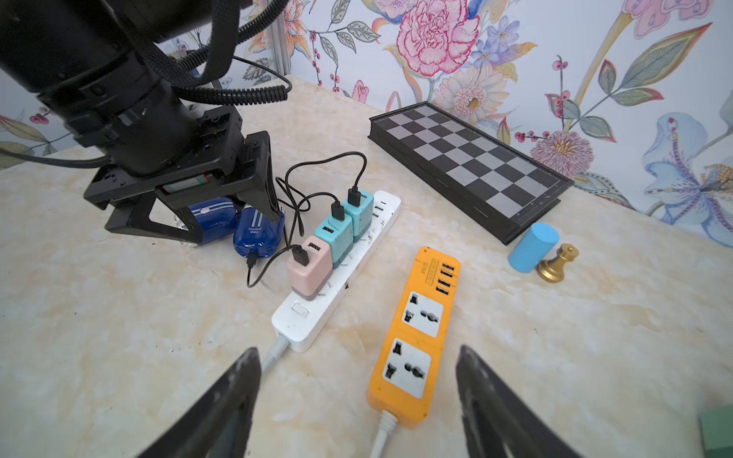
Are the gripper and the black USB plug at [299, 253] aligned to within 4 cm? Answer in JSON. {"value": false}
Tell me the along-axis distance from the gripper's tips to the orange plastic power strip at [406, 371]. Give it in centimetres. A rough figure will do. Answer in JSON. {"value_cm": 8}
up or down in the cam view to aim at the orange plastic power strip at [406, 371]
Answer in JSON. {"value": "down"}
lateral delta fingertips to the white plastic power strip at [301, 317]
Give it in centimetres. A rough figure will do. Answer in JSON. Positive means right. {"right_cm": -6}
